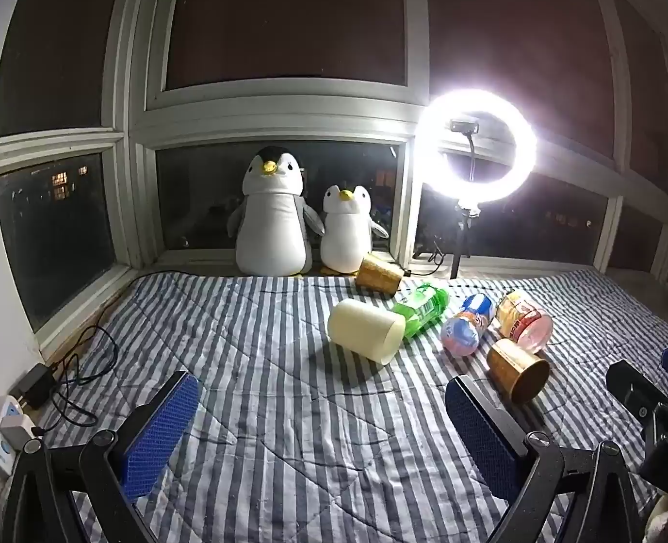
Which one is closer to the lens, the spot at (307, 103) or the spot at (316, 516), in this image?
spot at (316, 516)
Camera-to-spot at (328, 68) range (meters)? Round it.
0.59
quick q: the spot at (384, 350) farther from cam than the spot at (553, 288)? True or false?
False
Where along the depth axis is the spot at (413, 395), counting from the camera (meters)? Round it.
0.36
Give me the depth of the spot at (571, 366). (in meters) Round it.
0.40
